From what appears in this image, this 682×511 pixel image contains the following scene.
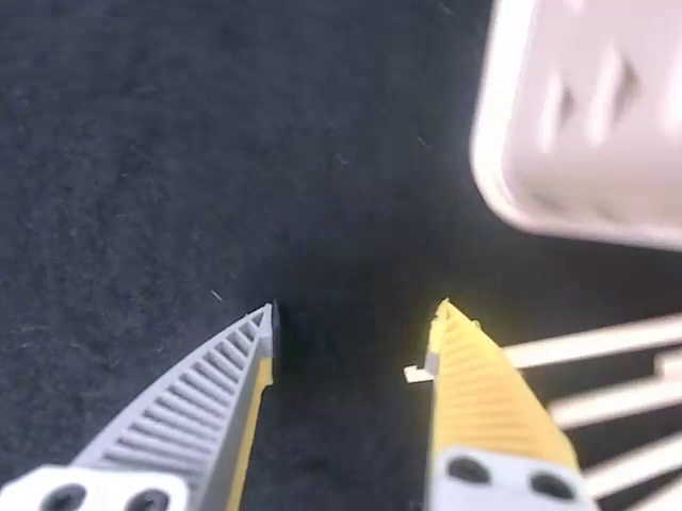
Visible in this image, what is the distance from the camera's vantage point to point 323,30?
0.106 m

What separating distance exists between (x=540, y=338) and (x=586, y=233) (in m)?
0.028

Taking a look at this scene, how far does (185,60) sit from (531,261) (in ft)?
0.302

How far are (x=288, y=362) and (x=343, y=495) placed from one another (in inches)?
1.54

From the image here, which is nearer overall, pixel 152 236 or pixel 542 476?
pixel 542 476

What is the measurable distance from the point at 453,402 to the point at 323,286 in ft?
0.131

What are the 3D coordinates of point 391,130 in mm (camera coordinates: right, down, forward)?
(14, -27, 111)

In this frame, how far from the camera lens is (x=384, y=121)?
110mm

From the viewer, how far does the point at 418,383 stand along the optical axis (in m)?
0.121

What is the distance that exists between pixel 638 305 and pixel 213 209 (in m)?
0.106

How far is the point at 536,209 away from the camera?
0.376ft

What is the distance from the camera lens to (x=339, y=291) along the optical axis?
11.6 centimetres

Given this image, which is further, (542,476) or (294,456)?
(294,456)

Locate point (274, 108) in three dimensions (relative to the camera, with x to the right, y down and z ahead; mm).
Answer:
(-12, -31, 108)

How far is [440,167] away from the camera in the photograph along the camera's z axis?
0.113m

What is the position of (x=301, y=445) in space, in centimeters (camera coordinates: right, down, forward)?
(-0.7, 5.0, 12.3)

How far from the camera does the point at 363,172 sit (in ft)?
0.367

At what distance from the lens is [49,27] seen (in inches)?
4.05

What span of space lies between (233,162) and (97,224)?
0.034 m

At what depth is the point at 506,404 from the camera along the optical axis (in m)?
0.092
